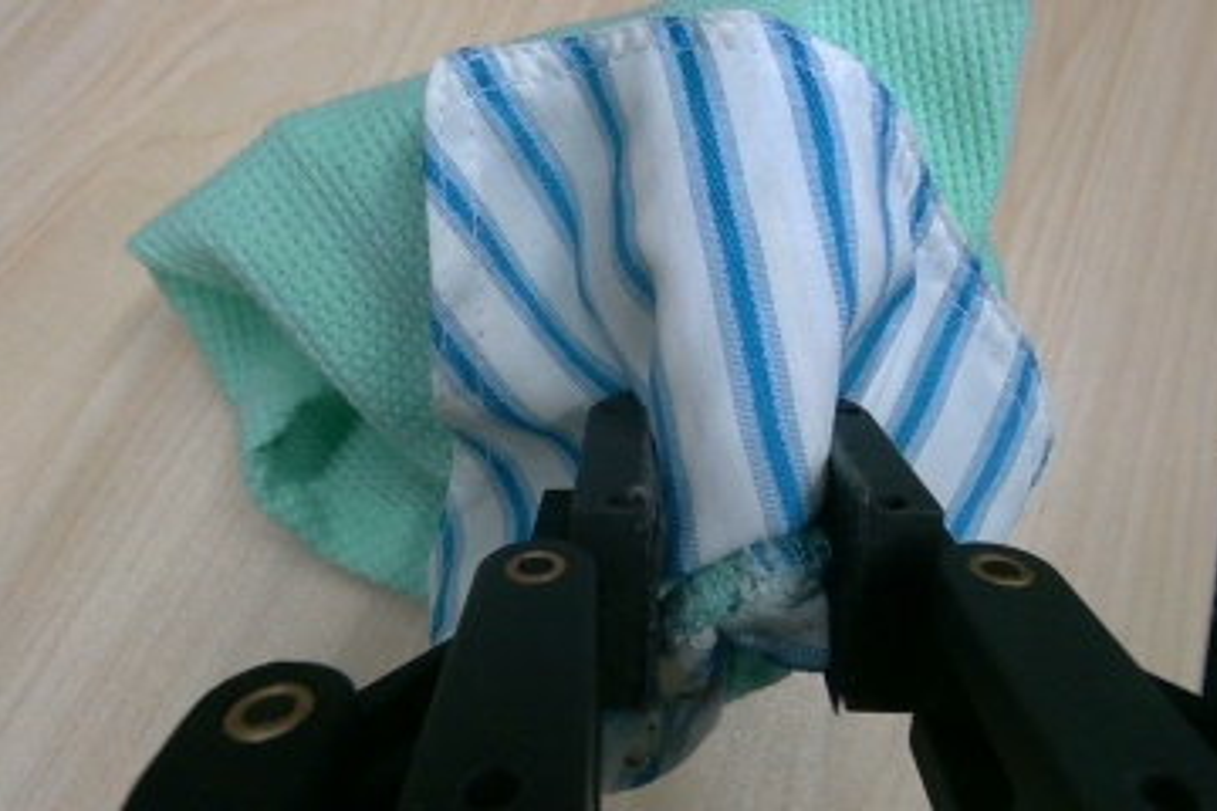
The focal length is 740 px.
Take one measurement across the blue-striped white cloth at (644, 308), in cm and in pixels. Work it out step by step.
Physical size ≈ 7.7 cm
Edge pixels: (434, 346), (967, 252)
Apparent size = √((967 − 434)² + (346 − 252)²) = 541 px
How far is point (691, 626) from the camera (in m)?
0.087
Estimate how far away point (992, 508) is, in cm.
9.8
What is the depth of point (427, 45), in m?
0.174
